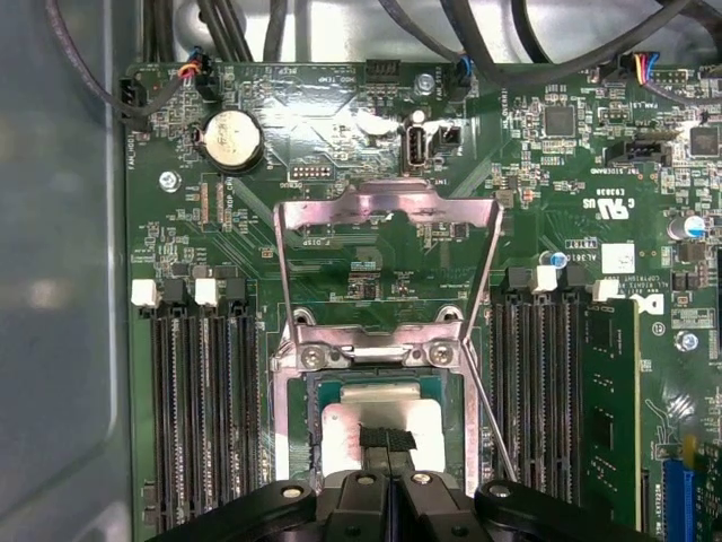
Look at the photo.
The real-world distance between pixel (504, 181) and pixel (370, 448) is approximately 108 mm.
The real-world distance between the thin retention lever seen at (492, 418) and the motherboard socket seen at (296, 407) is approximately 73 mm.
Pixel (707, 220) and the cpu seen at (348, 420) are 159 mm apart.
